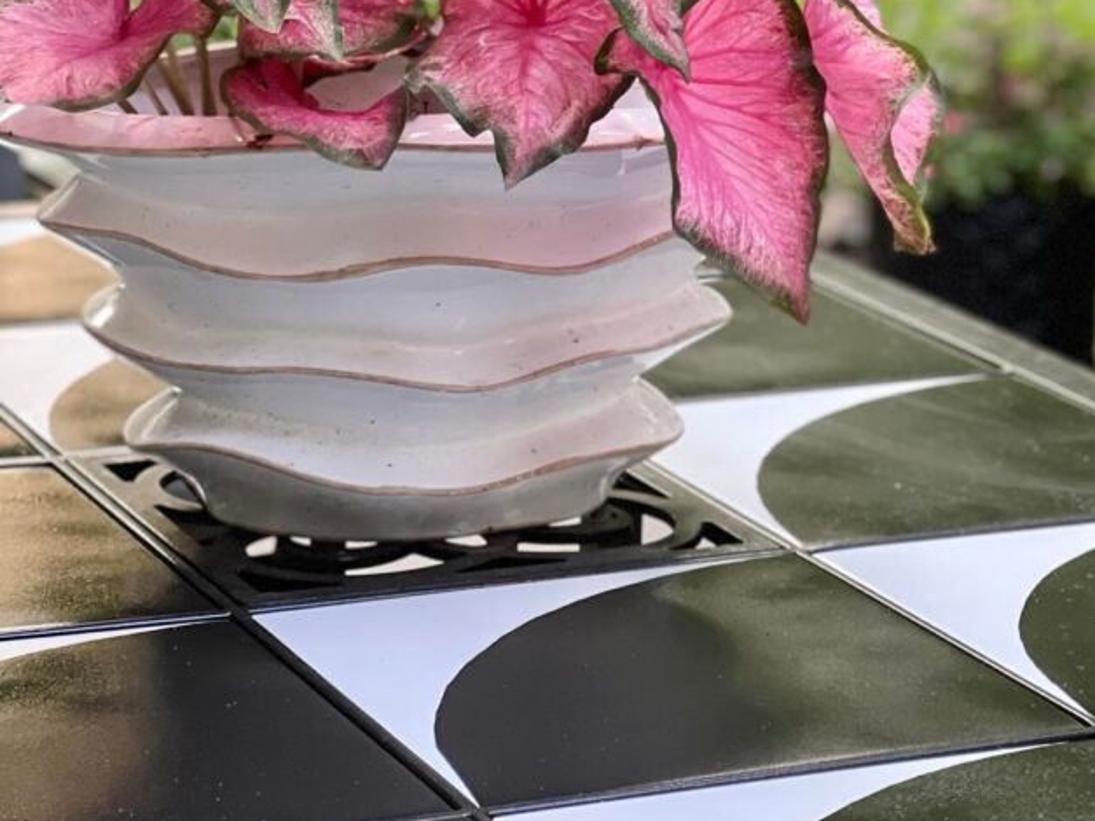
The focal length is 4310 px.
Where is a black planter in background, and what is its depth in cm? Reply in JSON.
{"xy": [1012, 264], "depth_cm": 410.6}
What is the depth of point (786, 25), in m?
1.693
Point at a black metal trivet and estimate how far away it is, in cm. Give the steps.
Pixel: (423, 561)
Endpoints: (95, 476), (765, 540)
Size in the image = √((765 - 95)² + (540 - 476)²) = 673 px
Actual size ≈ 28.9 cm
Distance = focal length · actual size / size in the image = 4310 · 28.9 / 673 = 185.1 cm
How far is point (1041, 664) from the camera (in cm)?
172.7
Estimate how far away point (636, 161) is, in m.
1.779
